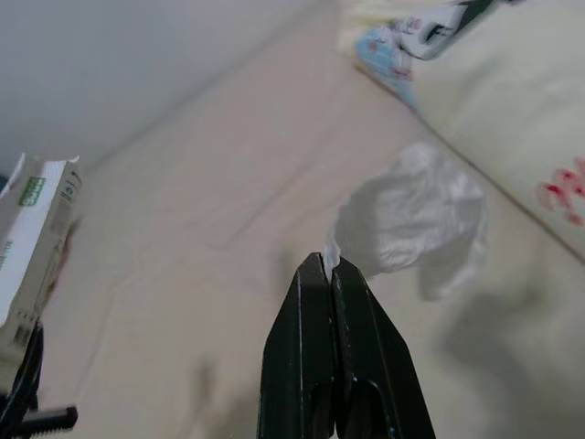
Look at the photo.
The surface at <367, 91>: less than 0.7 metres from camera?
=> yes
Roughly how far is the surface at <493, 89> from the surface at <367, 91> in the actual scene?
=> 0.251 metres
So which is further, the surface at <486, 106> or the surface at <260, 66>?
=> the surface at <260, 66>
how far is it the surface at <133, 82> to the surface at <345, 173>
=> 0.672 metres
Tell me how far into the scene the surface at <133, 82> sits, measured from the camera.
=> 0.892 metres
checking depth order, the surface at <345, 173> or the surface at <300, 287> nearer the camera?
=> the surface at <300, 287>
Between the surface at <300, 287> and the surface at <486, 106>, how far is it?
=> 0.271 metres
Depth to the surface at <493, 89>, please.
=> 0.279 metres
